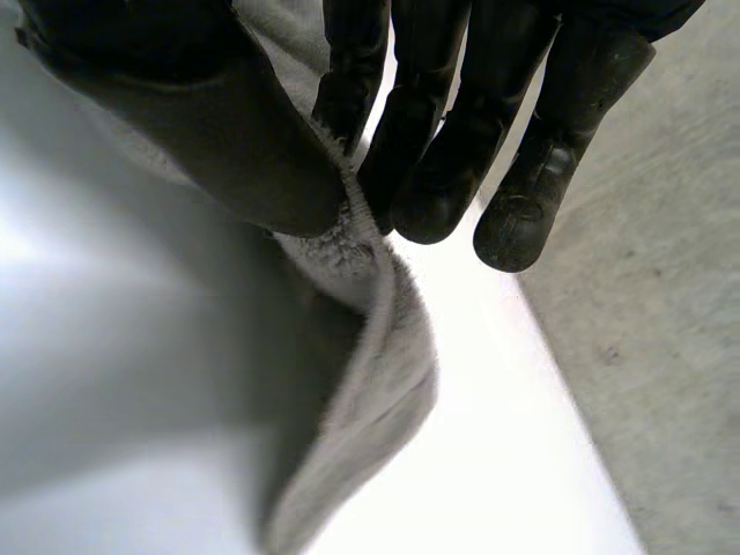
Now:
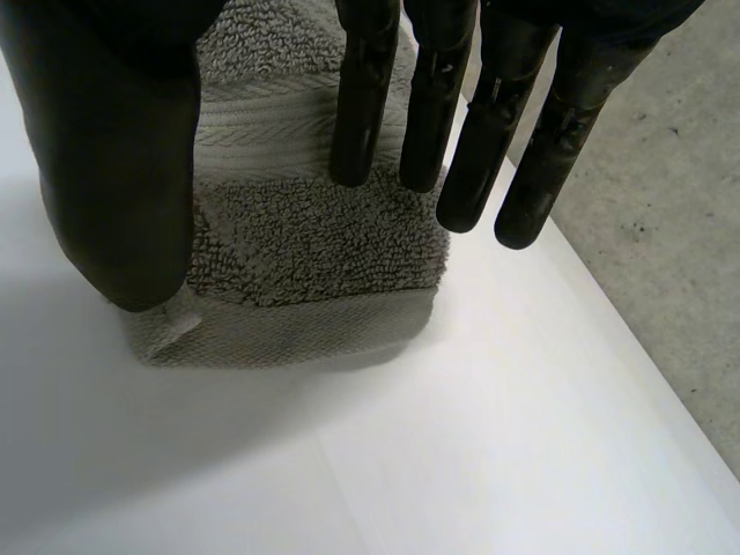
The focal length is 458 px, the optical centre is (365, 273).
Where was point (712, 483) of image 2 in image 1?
out of view
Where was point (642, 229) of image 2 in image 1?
[615, 354]
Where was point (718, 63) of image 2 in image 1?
[701, 223]
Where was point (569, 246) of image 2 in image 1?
[549, 357]
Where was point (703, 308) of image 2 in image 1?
[659, 437]
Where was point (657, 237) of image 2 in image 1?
[627, 365]
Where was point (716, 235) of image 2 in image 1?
[679, 375]
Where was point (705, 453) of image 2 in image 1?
out of view
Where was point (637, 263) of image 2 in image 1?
[607, 383]
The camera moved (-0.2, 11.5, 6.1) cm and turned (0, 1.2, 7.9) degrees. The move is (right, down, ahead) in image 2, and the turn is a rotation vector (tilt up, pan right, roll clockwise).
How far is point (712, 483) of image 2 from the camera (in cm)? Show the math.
Match in image 1: out of view, so can't triangulate
Depth ≈ 43.8 cm
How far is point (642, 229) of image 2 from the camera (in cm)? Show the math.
Match in image 1: (615, 354)
Lens distortion: small
Without the rotation = (615, 354) rotated by (0, -1.2, -7.9) degrees = (611, 319)
Disparity in y = 319 − 229 = 90 px
Pixels from centre = 319 − 273 = 46 px
Depth = (focal length × move down − pixels from centre × move ahead) / disparity = (458 × 11.5 − 46 × 6.1) / 90 = (5267 − 280.6) / 90 = 4986.4 / 90 = 55.4 cm
